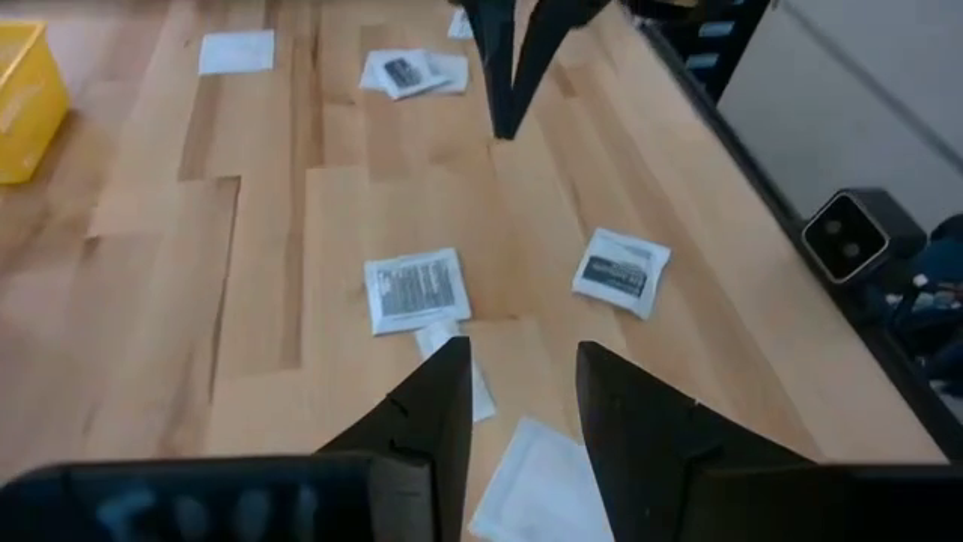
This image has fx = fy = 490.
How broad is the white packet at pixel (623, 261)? About 47 mm
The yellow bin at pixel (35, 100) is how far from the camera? About 324 mm
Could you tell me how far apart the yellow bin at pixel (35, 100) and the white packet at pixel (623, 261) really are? About 403 mm
